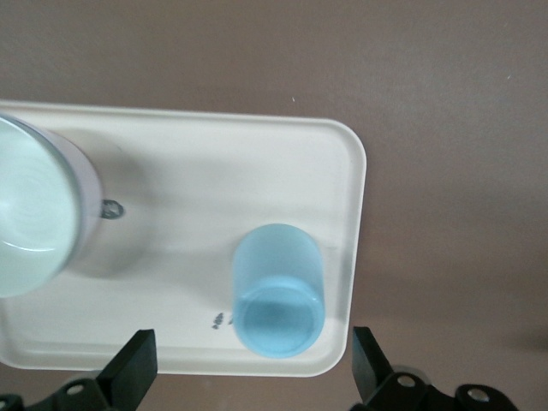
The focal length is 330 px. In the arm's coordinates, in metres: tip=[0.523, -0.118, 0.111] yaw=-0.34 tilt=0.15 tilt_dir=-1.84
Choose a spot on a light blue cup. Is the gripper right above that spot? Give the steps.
Light blue cup: at (278, 265)
Where the gripper would land: (258, 302)
Error right in the image ≈ 0.012 m
Error up in the image ≈ 0.013 m
Image right, in the arm's axes = (cos(yaw), sin(yaw)) = (cos(-0.34), sin(-0.34)) = (0.943, -0.333)
Image up, in the arm's axes = (-sin(yaw), cos(yaw)) = (0.333, 0.943)
Move = error right × image right + error up × image up = 0.012 × (0.943, -0.333) + 0.013 × (0.333, 0.943) = (0.016, 0.008) m
Target = tip + move = (0.523, -0.118) + (0.016, 0.008) = (0.539, -0.110) m
Length of the move = √(0.016² + 0.008²) = 0.018 m
Lined up (within 0.02 m)? 0.018 < 0.02, so yes
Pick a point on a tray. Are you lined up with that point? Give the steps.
Tray: at (197, 179)
Where the gripper would land: (258, 302)
Error right in the image ≈ -0.049 m
Error up in the image ≈ 0.061 m
Image right, in the arm's axes = (cos(yaw), sin(yaw)) = (cos(-0.34), sin(-0.34)) = (0.943, -0.333)
Image up, in the arm's axes = (-sin(yaw), cos(yaw)) = (0.333, 0.943)
Move = error right × image right + error up × image up = -0.049 × (0.943, -0.333) + 0.061 × (0.333, 0.943) = (-0.026, 0.074) m
Target = tip + move = (0.523, -0.118) + (-0.026, 0.074) = (0.497, -0.044) m
Length of the move = √((-0.026)² + 0.074²) = 0.078 m
Lined up (within 0.02 m)? 0.078 ≥ 0.02, so no
